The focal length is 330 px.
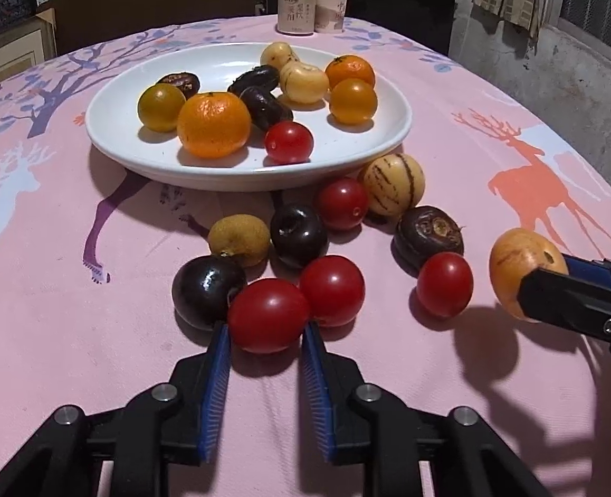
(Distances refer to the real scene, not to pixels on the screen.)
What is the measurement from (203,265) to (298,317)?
1.74 inches

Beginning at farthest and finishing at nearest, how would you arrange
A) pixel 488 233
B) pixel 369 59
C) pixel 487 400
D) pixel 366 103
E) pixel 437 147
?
pixel 369 59
pixel 437 147
pixel 366 103
pixel 488 233
pixel 487 400

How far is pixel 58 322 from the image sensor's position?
123mm

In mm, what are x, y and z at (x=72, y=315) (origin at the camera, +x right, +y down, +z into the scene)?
(-114, 33, 128)

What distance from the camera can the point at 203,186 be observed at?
0.538 ft

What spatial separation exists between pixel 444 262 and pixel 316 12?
21.61 inches

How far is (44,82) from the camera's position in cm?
32.5

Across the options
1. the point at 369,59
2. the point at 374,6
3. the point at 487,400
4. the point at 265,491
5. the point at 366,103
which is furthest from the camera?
the point at 374,6

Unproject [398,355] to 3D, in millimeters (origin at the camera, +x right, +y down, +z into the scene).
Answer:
(43, 48, 138)

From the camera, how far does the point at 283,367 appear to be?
0.422 ft

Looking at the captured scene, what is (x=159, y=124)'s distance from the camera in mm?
203

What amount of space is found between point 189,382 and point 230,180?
0.10m

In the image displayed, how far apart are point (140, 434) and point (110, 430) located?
0.01 m

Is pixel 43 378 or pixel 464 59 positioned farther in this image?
pixel 464 59

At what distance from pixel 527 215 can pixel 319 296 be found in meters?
0.20

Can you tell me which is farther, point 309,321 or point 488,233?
point 488,233

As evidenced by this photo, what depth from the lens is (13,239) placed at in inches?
5.83

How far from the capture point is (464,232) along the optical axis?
0.20 metres

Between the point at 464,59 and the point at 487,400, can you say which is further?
the point at 464,59

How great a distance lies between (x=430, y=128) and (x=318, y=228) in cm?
20.6

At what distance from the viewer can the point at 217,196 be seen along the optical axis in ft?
0.62

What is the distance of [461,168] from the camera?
24.4 cm

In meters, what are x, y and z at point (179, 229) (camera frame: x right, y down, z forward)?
(-0.070, -0.011, 0.171)
